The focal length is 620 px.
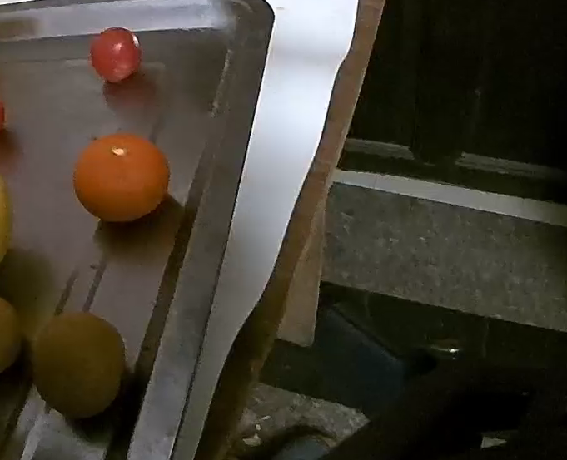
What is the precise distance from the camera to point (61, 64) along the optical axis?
0.298 meters

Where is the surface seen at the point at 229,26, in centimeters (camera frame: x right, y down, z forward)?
(-2.5, -10.3, 30.3)

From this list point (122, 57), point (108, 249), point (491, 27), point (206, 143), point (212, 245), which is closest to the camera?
point (212, 245)

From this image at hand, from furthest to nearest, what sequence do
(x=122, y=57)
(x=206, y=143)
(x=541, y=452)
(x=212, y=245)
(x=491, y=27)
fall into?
1. (x=491, y=27)
2. (x=122, y=57)
3. (x=206, y=143)
4. (x=212, y=245)
5. (x=541, y=452)

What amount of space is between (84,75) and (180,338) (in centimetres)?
17.4

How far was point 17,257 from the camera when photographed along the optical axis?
0.698ft

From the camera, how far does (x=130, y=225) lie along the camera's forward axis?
8.73 inches

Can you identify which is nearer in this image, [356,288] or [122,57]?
[122,57]

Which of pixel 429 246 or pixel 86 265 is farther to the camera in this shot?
pixel 429 246

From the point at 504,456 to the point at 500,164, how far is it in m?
1.062

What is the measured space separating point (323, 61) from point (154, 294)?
0.151m

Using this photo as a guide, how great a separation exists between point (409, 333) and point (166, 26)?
717 millimetres

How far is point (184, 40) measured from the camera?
30.2 cm

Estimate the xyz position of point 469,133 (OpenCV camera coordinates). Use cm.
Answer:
(32.3, -15.6, 103.0)

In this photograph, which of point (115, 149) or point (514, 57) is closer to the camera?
point (115, 149)

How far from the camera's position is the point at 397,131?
3.478ft

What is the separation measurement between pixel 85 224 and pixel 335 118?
119 mm

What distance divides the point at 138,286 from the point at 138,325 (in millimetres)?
16

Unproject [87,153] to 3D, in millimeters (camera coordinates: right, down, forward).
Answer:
(-69, -27, 210)

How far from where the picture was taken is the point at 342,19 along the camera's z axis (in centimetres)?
31.9

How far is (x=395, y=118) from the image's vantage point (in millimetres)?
1040

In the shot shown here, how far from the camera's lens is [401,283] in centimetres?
99.0

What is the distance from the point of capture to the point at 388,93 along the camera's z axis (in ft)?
3.307
